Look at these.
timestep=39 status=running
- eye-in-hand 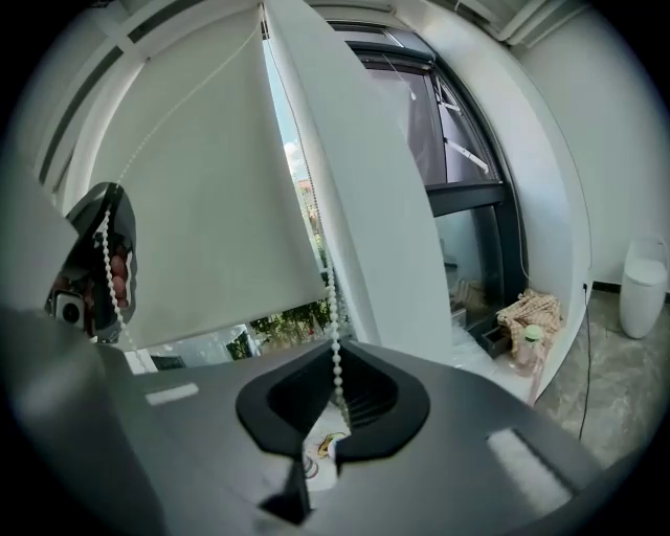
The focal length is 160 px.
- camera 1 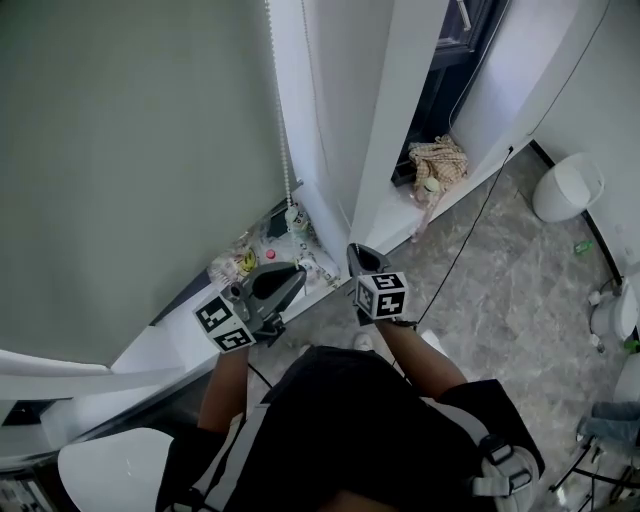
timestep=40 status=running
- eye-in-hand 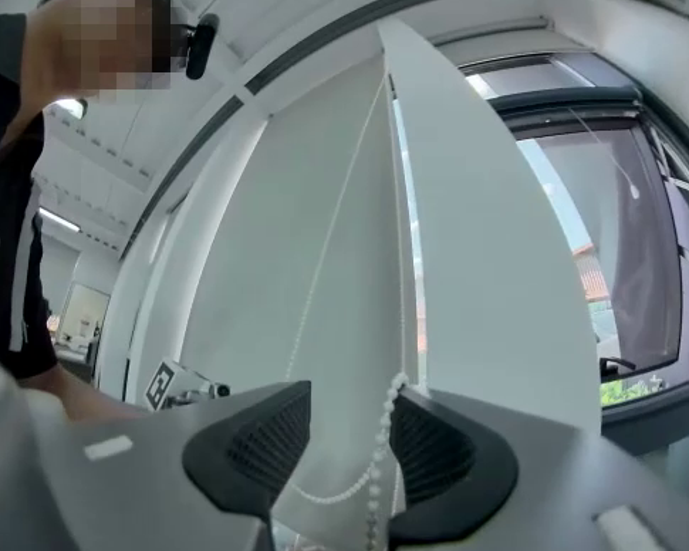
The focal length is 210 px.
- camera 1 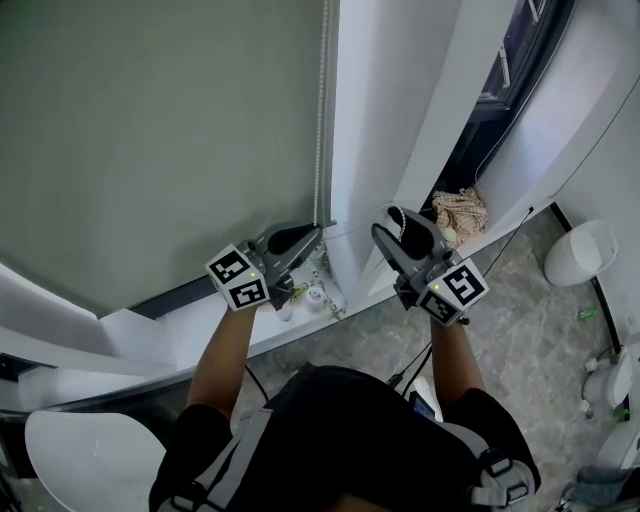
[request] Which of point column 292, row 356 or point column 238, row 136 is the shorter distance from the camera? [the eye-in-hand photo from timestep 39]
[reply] point column 292, row 356
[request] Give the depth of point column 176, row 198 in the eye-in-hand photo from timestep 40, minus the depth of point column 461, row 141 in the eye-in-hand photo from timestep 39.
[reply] 117 centimetres
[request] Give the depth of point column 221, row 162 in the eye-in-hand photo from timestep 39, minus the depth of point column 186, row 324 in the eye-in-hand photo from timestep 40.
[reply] -38 centimetres
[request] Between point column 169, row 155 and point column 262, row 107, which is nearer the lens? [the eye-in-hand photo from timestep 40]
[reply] point column 262, row 107
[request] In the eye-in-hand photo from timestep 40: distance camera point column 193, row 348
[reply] 55 centimetres
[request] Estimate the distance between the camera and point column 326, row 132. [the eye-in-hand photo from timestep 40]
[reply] 61 centimetres
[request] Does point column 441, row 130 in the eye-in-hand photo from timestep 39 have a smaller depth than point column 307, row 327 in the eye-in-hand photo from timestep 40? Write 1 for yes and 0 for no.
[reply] 0
